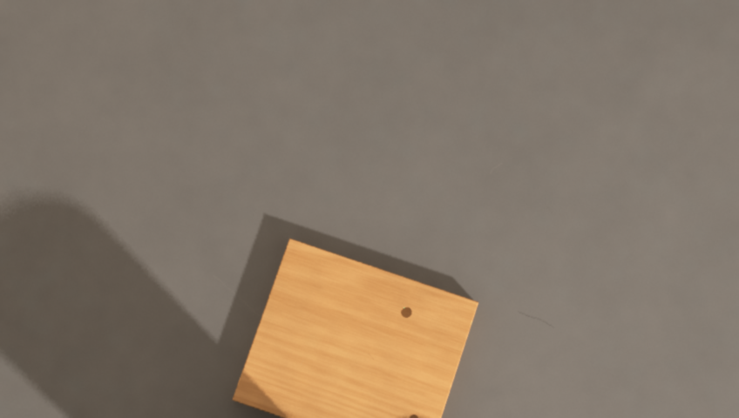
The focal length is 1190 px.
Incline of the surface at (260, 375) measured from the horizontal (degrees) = 0
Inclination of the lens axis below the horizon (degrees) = 80
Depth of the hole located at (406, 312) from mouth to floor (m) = 0.003
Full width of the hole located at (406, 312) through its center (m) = 0.006
